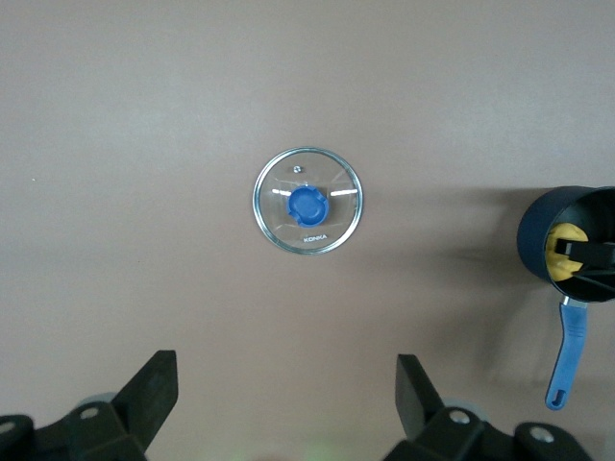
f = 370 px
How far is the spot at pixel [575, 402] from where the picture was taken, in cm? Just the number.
66.6
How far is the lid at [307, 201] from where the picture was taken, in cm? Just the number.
53.7
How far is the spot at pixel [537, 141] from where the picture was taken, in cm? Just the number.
57.9
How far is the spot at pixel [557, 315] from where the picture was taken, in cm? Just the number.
63.5
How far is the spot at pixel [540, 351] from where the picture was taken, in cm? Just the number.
64.8
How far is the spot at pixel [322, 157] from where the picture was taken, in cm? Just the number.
58.4
